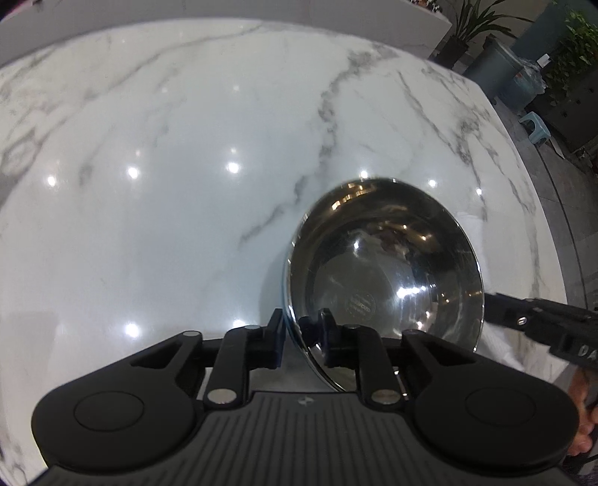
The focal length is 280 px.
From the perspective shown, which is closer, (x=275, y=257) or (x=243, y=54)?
(x=275, y=257)

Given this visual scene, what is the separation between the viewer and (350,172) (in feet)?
0.810

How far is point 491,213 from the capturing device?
11.72 inches

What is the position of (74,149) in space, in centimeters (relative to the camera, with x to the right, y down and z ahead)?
(-21.2, -9.3, 17.9)

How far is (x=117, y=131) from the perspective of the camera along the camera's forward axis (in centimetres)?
19.7

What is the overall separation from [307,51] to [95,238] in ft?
1.079

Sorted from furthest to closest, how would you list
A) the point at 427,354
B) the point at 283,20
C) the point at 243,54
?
the point at 283,20, the point at 243,54, the point at 427,354

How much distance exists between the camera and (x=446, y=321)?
180 mm

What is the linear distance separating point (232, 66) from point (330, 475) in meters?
0.341

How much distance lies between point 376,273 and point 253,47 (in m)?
0.305

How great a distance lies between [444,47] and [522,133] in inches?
33.51

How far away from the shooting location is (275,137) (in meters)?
0.238

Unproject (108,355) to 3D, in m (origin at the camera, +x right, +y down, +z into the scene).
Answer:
(-0.134, 0.072, 0.146)

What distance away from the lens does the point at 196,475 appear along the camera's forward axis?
1.40 inches

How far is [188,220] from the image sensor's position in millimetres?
193

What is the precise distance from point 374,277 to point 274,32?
354 mm

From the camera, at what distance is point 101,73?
0.691ft

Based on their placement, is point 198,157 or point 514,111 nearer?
point 198,157

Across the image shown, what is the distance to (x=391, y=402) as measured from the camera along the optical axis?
0.058m

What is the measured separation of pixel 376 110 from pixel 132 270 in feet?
0.981

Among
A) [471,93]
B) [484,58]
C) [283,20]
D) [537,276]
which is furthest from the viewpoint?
[484,58]

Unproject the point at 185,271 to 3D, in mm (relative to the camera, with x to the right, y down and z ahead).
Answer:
(-82, 15, 181)

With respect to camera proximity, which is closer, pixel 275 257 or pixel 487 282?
pixel 275 257
